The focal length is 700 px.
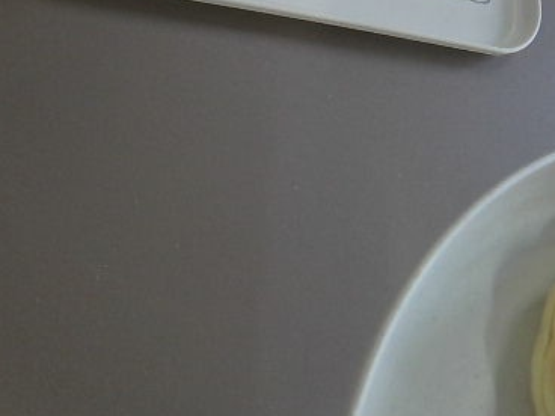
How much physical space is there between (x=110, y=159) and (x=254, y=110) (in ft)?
0.26

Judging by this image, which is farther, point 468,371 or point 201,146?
point 201,146

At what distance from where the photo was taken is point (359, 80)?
38.5 centimetres

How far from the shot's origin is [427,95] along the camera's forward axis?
0.40 m

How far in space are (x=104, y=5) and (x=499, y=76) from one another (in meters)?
0.24

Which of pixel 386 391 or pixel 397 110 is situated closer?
pixel 386 391

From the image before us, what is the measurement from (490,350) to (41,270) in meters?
0.20

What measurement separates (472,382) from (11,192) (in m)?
0.22

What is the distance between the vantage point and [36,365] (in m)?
0.30

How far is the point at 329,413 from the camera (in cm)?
35.0

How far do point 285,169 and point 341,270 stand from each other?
0.196 feet

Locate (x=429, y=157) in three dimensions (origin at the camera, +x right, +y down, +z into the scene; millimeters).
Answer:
(86, -29, 395)

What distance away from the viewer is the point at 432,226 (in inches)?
15.30

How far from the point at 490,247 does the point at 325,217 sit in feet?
0.61

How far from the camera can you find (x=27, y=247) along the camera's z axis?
1.012ft

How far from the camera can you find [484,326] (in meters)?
0.18

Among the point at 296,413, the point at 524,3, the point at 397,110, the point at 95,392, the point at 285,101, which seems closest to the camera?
the point at 95,392

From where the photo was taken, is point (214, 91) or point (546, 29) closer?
point (214, 91)

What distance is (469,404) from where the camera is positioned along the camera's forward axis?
0.592 ft

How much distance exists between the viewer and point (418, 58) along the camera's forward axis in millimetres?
403

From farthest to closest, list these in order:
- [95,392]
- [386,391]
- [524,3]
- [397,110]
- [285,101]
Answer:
[524,3] → [397,110] → [285,101] → [95,392] → [386,391]

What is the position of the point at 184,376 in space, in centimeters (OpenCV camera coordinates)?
(-4.3, 7.7, 32.6)

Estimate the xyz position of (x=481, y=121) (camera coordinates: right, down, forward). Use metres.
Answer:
(0.121, -0.051, 0.413)
